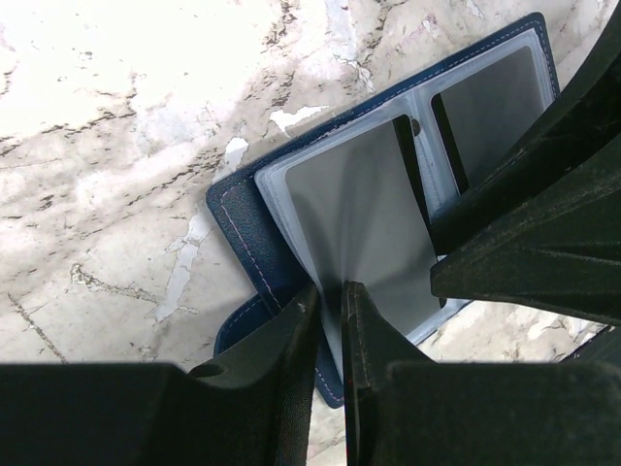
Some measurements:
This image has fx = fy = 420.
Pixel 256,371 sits 7.3 cm from the camera.
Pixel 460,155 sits 16.4 cm from the camera.
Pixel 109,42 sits 12.0 cm from the camera.
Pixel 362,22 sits 14.6 cm from the camera.
